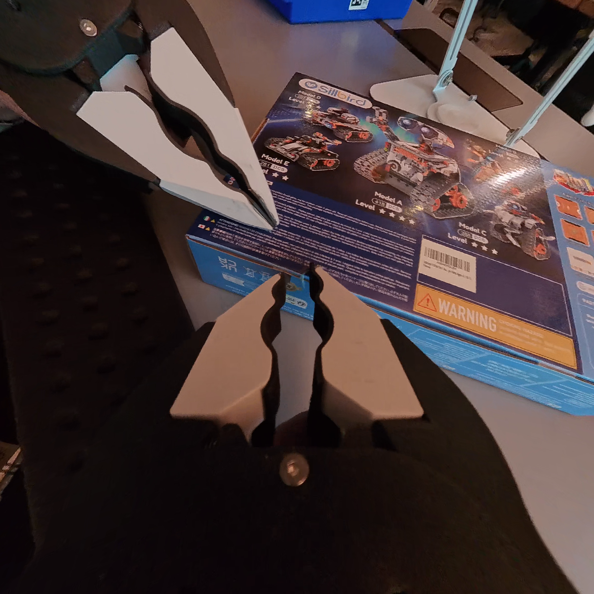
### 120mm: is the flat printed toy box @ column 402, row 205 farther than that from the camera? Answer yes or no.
Yes.

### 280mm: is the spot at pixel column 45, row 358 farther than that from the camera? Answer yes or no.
No.

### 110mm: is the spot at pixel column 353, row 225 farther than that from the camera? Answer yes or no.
Yes.

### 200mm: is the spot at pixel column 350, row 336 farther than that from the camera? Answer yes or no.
No.

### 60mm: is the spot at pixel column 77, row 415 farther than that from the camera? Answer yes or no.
Yes.

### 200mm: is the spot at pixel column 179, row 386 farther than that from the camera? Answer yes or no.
No.

